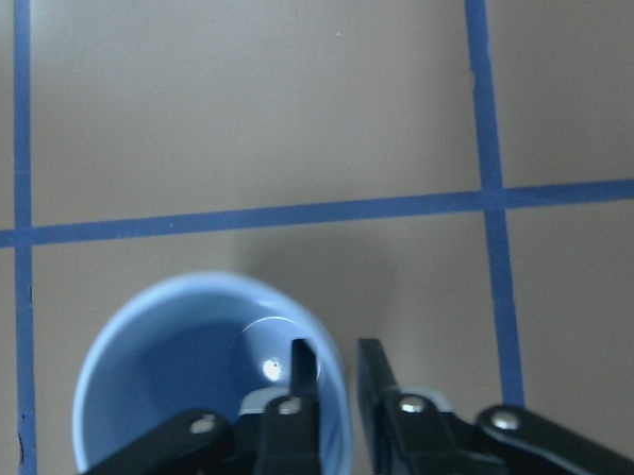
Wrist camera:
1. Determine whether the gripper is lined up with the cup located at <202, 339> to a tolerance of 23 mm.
Nope.
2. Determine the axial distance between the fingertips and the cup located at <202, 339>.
Around 1.9 in forward.
